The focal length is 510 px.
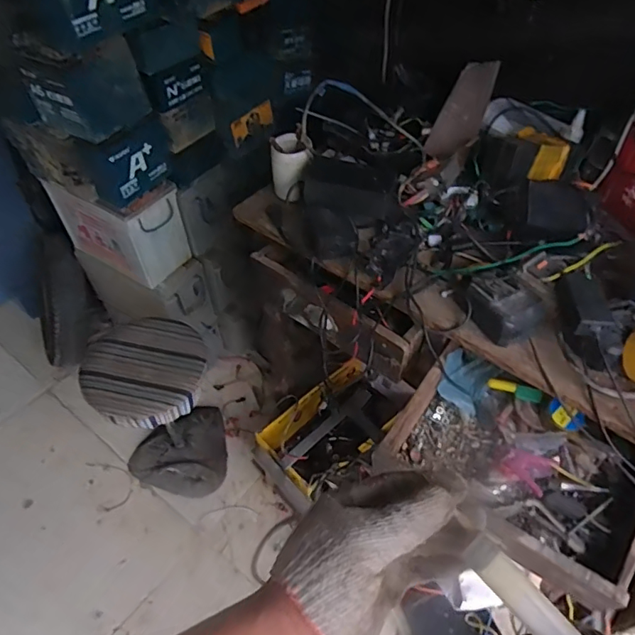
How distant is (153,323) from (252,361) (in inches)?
21.79

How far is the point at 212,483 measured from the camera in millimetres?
1486

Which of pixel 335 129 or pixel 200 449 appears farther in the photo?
pixel 200 449

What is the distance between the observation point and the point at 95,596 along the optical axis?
4.674 ft

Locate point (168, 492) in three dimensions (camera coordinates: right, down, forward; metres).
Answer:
(-0.435, 0.513, 1.488)

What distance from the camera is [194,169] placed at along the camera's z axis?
1.28 metres

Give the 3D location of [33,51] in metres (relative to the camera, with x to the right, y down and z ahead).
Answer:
(-0.507, -0.475, 0.931)

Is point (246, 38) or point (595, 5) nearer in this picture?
point (595, 5)

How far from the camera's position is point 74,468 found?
1539 mm

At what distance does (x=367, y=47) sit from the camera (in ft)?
4.60

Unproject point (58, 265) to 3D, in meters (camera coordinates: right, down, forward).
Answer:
(-0.767, -0.154, 1.526)

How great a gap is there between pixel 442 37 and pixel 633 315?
75.7 centimetres

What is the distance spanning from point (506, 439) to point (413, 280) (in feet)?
1.03

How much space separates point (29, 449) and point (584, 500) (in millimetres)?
1500

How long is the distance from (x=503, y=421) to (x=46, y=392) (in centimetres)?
147.8

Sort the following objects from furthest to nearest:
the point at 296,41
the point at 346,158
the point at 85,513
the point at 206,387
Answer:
the point at 206,387 → the point at 85,513 → the point at 296,41 → the point at 346,158

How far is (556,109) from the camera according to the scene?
3.559 ft

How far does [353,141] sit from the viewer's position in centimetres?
104.6

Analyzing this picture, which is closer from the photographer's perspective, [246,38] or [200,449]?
[246,38]

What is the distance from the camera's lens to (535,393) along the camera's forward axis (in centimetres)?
87.8

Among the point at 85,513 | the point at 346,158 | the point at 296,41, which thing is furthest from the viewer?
the point at 85,513

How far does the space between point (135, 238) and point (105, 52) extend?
432 millimetres

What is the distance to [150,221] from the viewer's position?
49.53 inches
